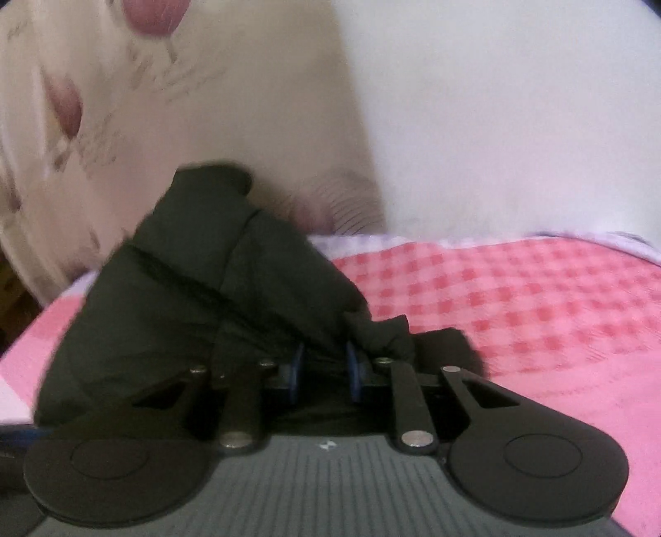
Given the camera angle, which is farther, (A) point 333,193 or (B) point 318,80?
(A) point 333,193

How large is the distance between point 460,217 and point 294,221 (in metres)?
0.185

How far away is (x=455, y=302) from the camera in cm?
23.0

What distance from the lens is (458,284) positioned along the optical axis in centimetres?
24.6

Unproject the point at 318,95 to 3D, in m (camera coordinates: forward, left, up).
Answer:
(0.260, 0.015, 0.177)

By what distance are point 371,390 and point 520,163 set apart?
269 millimetres

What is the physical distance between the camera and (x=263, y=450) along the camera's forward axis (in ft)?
0.180

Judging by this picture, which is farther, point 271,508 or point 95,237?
point 95,237

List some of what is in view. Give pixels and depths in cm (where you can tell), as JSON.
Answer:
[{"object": "garment", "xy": [186, 298]}, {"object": "bed cover", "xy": [517, 298], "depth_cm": 21.1}]

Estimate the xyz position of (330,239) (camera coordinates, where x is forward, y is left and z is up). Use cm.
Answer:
(35.8, 0.4, 4.8)

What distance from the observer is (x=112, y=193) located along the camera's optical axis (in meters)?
0.417

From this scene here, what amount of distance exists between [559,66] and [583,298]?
0.201m

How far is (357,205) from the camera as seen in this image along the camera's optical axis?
32.8cm

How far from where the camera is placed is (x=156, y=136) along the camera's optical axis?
13.24 inches

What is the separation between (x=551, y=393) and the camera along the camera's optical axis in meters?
0.139

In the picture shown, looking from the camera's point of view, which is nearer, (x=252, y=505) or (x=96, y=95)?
(x=252, y=505)

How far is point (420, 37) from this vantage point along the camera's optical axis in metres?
0.206

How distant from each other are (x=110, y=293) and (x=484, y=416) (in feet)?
0.580
